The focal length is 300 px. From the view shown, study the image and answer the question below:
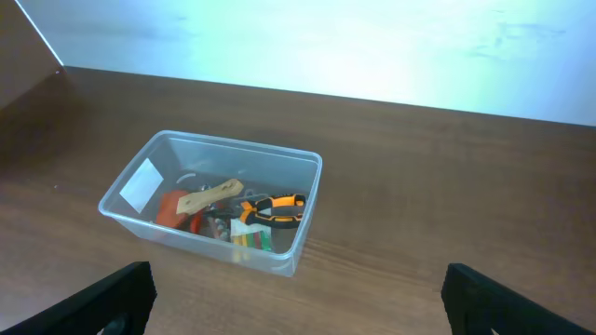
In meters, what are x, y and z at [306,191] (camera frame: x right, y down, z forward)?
(0.021, 0.045, 0.551)

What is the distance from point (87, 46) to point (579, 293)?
4.019 feet

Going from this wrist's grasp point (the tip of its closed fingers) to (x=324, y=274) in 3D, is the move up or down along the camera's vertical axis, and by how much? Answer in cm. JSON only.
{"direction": "down", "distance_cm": 13.0}

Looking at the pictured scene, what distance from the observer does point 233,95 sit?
78.2 cm

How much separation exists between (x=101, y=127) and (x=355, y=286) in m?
0.698

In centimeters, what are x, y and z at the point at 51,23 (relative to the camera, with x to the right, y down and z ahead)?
(-69.4, -40.7, 85.2)

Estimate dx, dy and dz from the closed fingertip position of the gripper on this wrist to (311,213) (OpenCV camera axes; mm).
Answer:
(24, 35, 354)

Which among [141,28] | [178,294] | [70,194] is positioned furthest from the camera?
[141,28]

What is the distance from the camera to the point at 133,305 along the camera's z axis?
0.084 meters

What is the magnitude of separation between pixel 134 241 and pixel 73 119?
1.504 feet

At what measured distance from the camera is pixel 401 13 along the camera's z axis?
56.8 centimetres

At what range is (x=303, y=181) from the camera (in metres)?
0.537

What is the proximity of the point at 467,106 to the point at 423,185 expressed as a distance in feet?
0.815

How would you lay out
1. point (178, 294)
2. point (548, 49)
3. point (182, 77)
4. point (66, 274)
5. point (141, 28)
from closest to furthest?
1. point (178, 294)
2. point (66, 274)
3. point (548, 49)
4. point (141, 28)
5. point (182, 77)

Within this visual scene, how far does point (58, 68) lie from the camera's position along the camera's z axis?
0.977 m

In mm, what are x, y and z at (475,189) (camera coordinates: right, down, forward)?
(322, 41, 536)

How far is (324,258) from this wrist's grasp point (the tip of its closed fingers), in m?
0.399

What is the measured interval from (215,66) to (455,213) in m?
0.655

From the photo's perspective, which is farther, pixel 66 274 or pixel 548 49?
pixel 548 49

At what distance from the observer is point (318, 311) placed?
426 mm

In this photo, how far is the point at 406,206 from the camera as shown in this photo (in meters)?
0.526

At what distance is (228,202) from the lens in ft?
1.720

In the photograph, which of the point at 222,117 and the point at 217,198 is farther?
the point at 222,117

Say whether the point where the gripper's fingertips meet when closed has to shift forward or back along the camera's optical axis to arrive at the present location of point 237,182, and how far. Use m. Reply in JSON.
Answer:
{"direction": "forward", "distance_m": 0.399}

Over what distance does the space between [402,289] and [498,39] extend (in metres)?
0.477

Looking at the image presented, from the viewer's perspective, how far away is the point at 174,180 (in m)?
0.605
